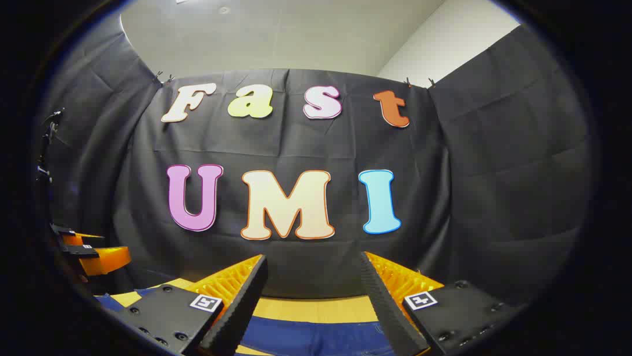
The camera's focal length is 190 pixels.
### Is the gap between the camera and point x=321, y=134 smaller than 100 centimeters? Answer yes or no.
yes

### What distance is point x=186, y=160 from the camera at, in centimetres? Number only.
61.7

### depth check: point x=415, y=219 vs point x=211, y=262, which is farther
point x=415, y=219

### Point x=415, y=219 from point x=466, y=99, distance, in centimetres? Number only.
79.7

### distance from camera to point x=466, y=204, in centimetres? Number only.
67.5

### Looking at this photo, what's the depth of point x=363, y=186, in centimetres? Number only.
71.7

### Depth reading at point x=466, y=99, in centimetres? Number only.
68.9

